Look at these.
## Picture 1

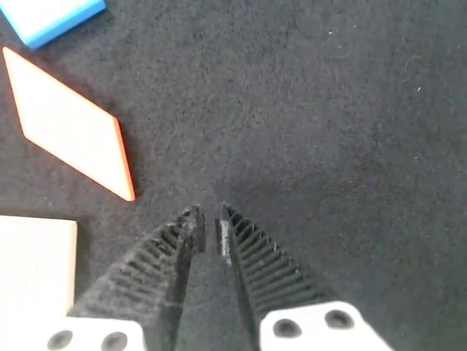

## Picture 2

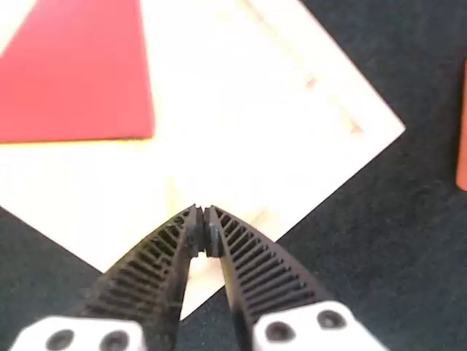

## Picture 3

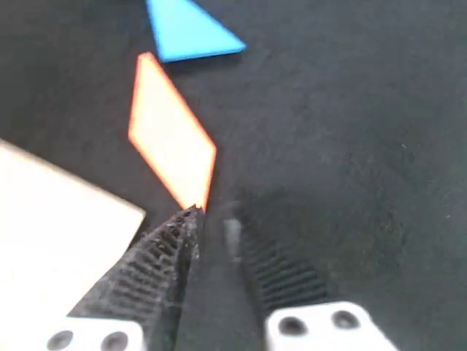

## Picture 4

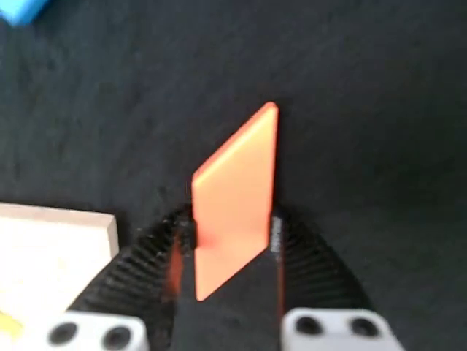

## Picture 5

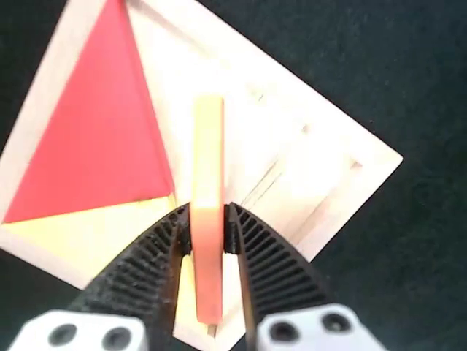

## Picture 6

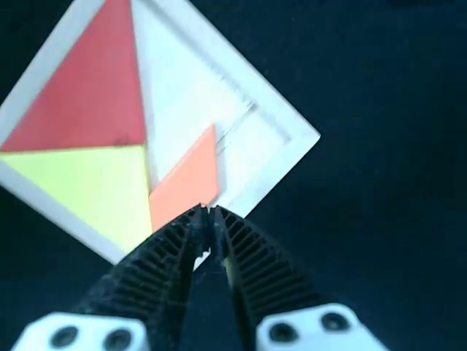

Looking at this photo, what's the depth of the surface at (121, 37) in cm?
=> 14.6 centimeters
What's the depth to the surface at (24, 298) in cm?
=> 18.2 centimeters
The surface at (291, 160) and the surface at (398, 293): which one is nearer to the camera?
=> the surface at (291, 160)
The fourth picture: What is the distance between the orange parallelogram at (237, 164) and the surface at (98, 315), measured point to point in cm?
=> 5.7 centimeters
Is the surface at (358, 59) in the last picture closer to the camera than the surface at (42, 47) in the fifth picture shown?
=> no
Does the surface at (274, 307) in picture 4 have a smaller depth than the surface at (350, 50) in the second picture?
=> no
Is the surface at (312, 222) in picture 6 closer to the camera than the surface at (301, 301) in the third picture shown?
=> no
